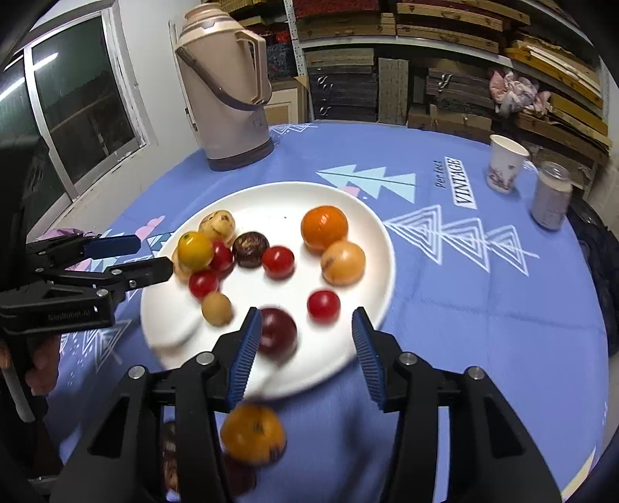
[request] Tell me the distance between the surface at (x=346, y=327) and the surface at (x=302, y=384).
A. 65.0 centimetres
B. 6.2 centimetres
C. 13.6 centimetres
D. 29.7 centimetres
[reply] B.
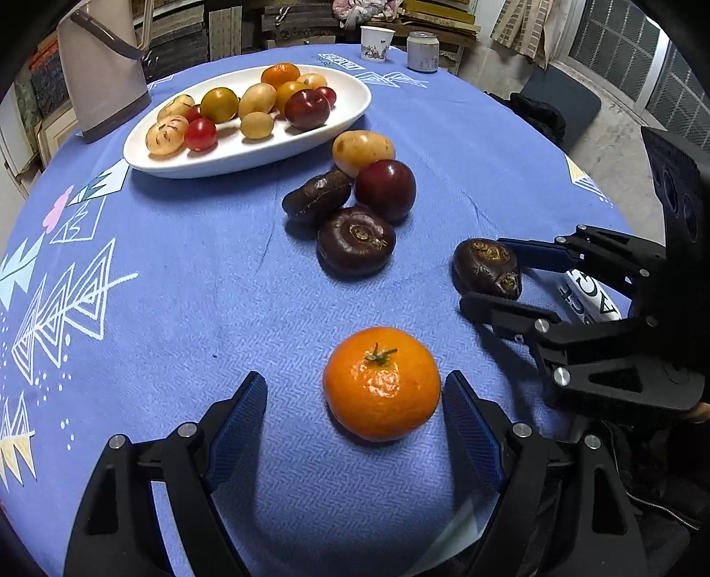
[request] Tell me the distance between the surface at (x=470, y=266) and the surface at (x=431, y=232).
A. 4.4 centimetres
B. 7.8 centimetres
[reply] A.
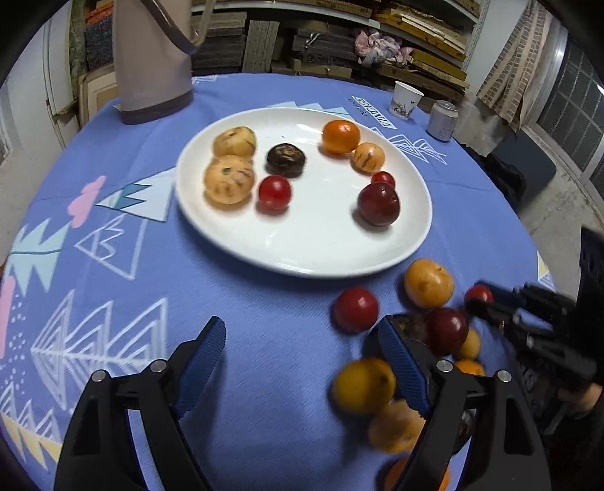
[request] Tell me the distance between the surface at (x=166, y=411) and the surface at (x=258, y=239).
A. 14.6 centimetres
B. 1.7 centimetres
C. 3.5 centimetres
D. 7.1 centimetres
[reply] A.
